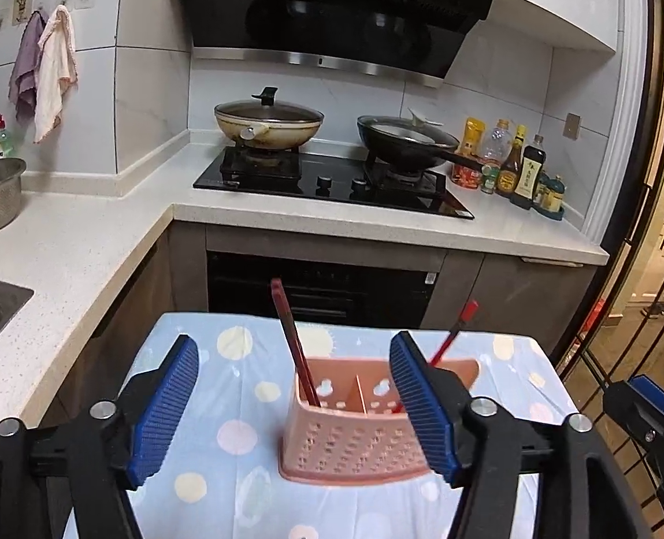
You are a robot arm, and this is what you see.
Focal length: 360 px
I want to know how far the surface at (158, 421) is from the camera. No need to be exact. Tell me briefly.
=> About 7 cm from the camera.
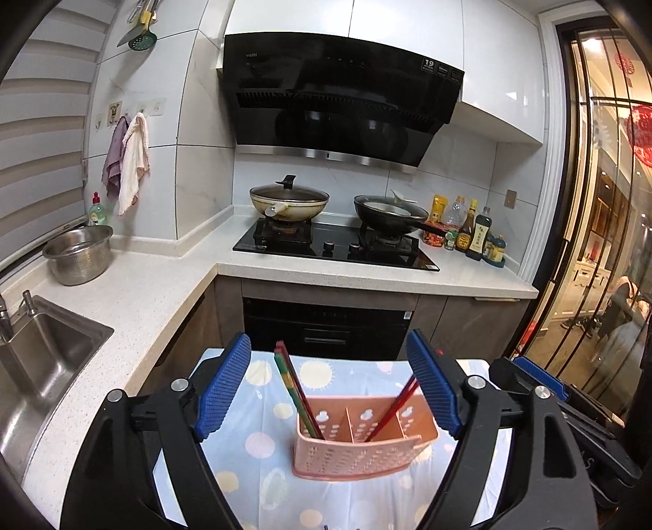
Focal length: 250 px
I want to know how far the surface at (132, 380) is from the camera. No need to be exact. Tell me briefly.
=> About 29 cm from the camera.
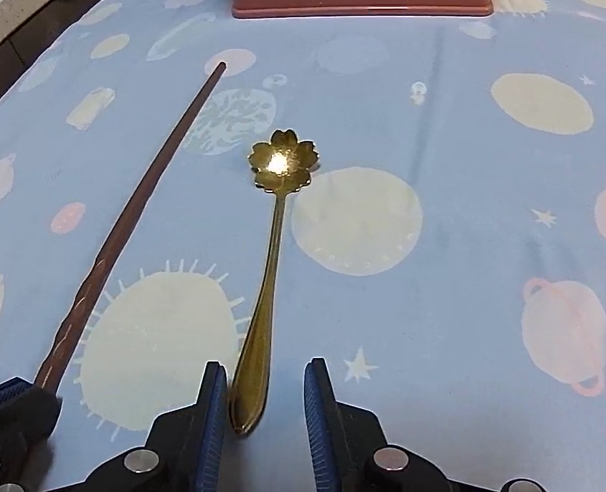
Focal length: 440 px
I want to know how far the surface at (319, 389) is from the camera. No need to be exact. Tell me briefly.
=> About 10 cm from the camera.
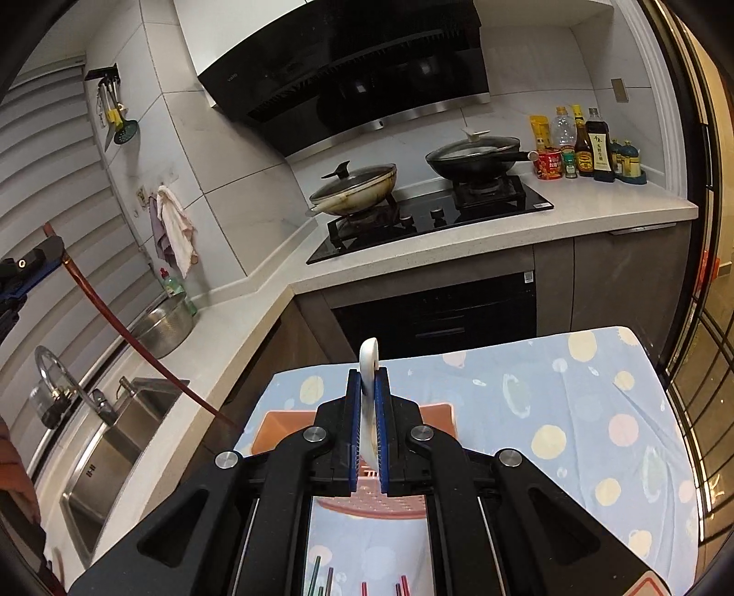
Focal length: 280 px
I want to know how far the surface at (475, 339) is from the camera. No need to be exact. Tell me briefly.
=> About 81 cm from the camera.
